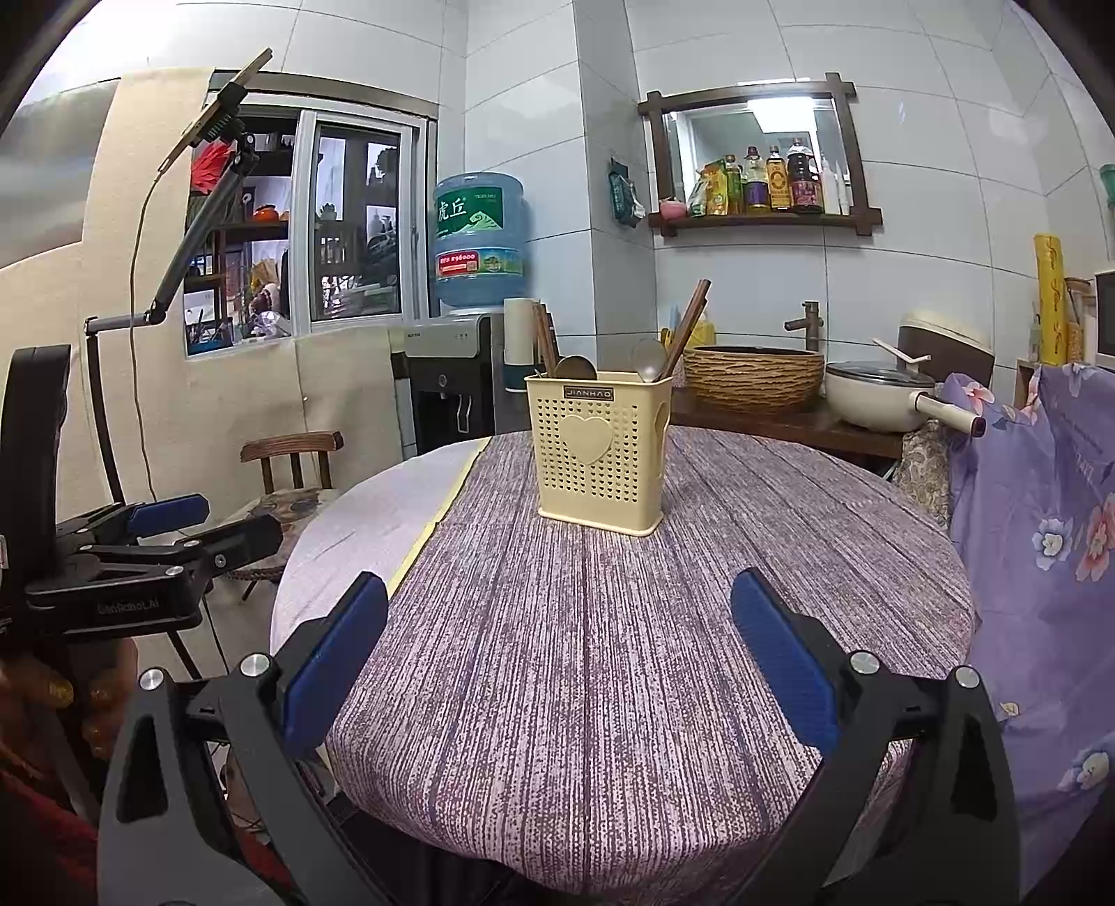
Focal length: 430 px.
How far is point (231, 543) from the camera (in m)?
0.133
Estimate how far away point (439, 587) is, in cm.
34.5
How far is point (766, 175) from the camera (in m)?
0.984
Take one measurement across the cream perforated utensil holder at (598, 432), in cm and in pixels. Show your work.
Physical span ~ 13.5 cm
Edge pixels: (535, 449), (663, 455)
Span in pixels = sqrt((663 - 535)**2 + (455 - 449)**2) = 128 px
